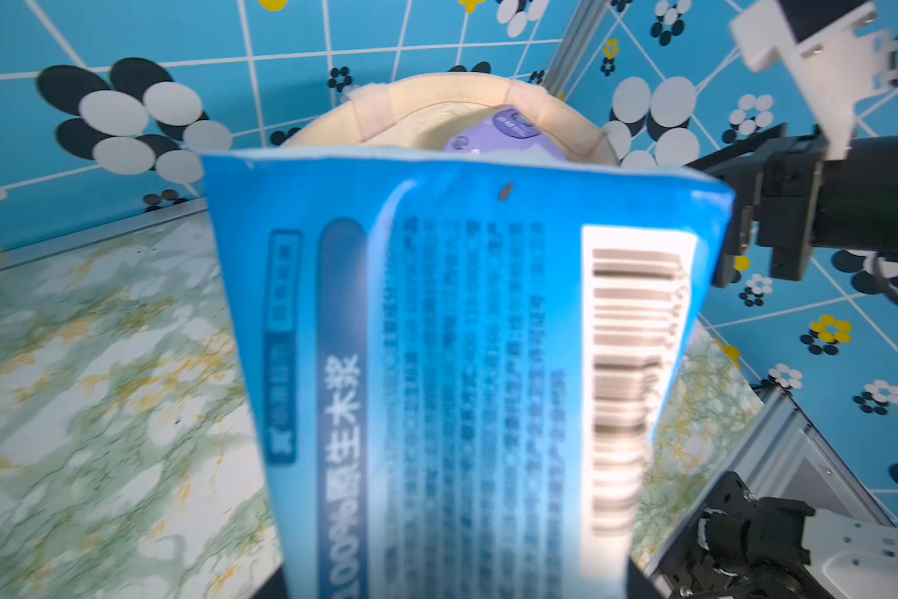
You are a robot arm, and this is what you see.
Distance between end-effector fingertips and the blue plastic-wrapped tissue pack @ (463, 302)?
The blue plastic-wrapped tissue pack @ (463, 302) sits 6.4 centimeters from the gripper's fingertips.

